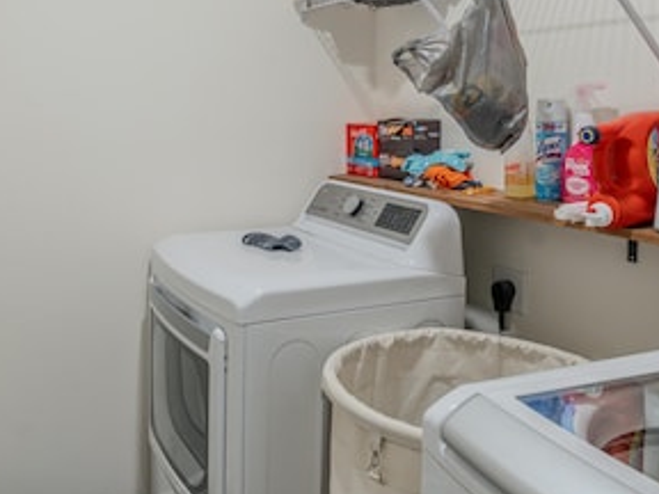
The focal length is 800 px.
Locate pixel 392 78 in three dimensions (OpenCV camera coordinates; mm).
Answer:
(207, -535, 2653)

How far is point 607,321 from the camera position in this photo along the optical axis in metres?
1.80

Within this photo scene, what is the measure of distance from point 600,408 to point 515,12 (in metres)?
1.39

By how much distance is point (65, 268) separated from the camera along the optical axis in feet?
7.71

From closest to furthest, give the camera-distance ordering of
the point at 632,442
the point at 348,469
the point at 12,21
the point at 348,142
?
the point at 632,442 → the point at 348,469 → the point at 12,21 → the point at 348,142

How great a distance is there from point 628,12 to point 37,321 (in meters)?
1.74

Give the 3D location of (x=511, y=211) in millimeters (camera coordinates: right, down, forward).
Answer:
(405, -76, 1775)

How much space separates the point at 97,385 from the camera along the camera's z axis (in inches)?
95.5

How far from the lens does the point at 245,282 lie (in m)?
1.79

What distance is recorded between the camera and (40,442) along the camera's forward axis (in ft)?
7.76

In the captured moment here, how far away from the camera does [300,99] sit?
8.53ft

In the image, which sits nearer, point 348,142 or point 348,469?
point 348,469

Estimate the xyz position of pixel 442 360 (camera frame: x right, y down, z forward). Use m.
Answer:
(0.27, 0.27, 1.84)

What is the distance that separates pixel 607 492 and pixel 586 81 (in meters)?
1.31

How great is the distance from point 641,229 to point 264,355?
81 centimetres

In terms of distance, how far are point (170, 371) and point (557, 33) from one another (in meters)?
1.31

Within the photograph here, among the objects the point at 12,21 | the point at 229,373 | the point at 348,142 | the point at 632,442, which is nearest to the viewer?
the point at 632,442

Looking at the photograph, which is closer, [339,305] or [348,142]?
[339,305]

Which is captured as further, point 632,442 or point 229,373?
point 229,373

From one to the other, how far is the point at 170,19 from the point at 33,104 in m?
0.46

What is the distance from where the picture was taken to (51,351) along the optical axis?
7.74 feet

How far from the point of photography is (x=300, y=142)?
2.61 meters

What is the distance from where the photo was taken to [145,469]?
2.52 m
